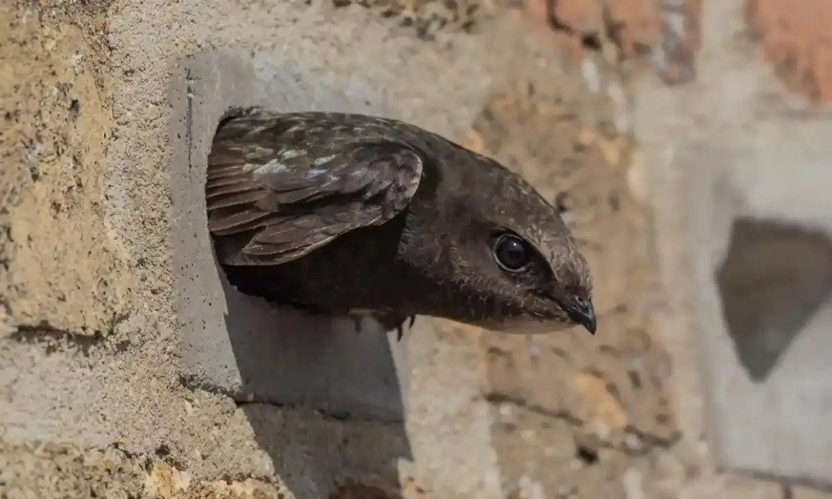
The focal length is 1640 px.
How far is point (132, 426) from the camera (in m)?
0.301
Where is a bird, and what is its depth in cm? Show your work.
Position in the image: (387, 227)
Edges: (208, 174), (591, 283)
Size in pixels = √((591 − 208)² + (283 − 174)²) = 398 px
Actual size ≈ 8.0 cm
Depth = focal length × actual size / size in pixels = 1640 × 8.0 / 398 = 33.0 cm
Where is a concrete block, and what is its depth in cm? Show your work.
Position in the image: (237, 319)
Edges: (212, 54), (299, 403)
Size in pixels = √((299 − 212)² + (403 − 54)²) = 360 px
Actual size ≈ 7.2 cm
Depth = focal length × actual size / size in pixels = 1640 × 7.2 / 360 = 32.8 cm
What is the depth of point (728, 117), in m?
0.446
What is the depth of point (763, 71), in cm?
44.7
